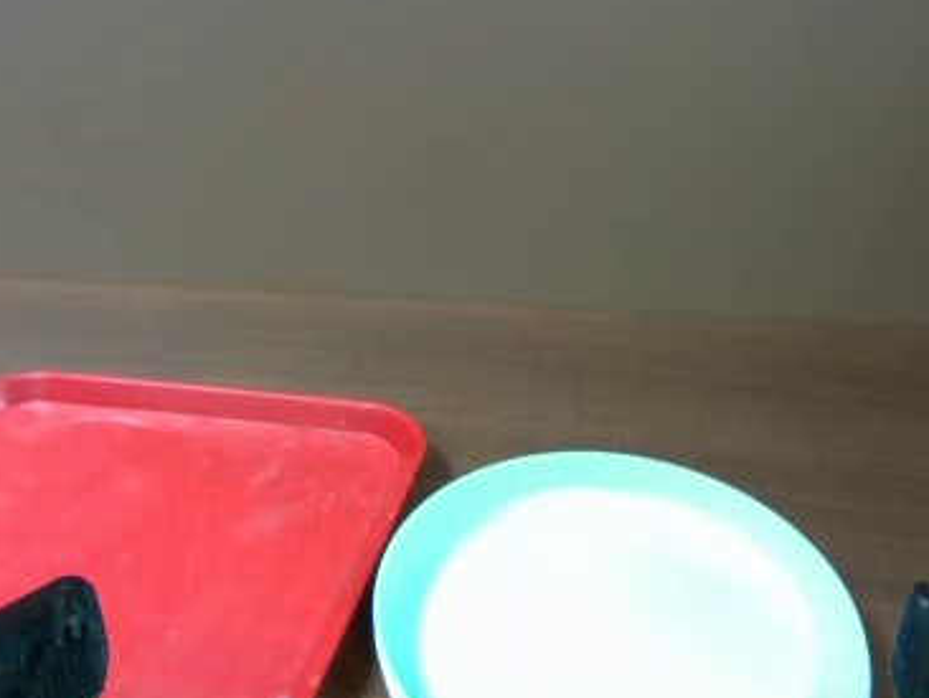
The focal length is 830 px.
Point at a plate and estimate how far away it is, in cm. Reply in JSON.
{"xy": [618, 625], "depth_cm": 32.6}
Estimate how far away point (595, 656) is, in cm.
31.3
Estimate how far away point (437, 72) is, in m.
0.577
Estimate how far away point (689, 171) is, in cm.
57.8
